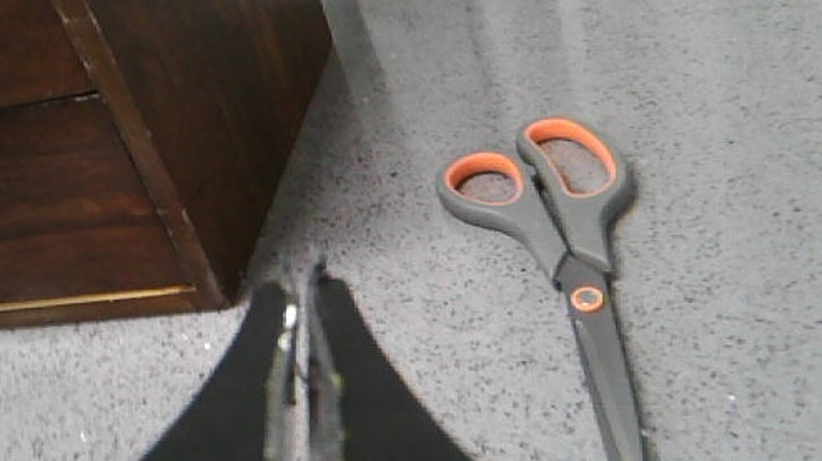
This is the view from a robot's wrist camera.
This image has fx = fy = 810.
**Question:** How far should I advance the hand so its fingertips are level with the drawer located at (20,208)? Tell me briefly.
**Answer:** Looking down the gripper's axis, the fingertips are behind the drawer located at (20,208) by 21.3cm.

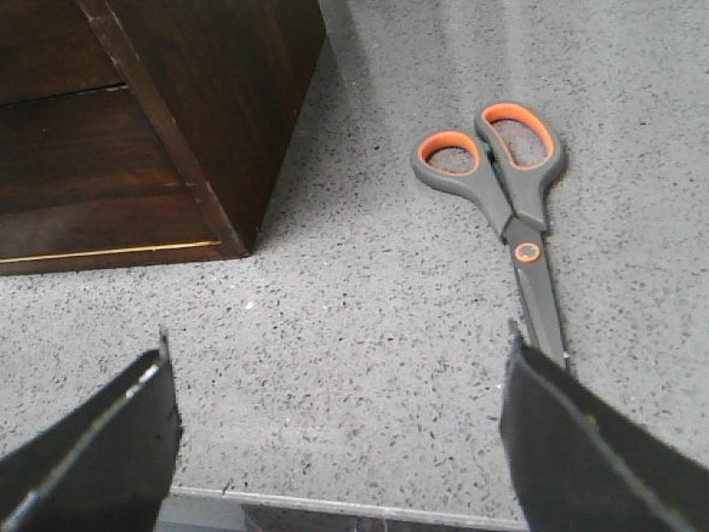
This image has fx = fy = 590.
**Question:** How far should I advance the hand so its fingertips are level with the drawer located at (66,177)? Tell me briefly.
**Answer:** Looking down the gripper's axis, the fingertips are behind the drawer located at (66,177) by 19.9cm.

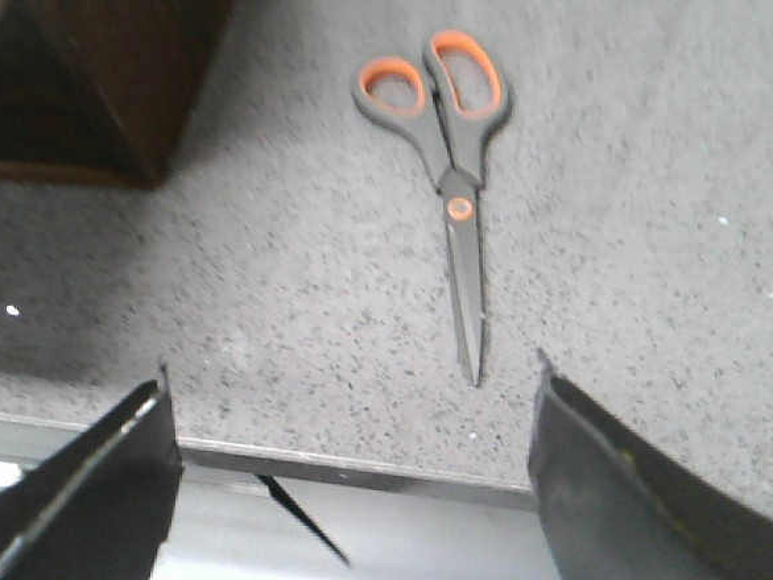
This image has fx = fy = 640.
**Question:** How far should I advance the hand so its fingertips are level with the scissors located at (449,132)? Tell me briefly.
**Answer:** Looking down the gripper's axis, the fingertips are behind the scissors located at (449,132) by 21.7cm.

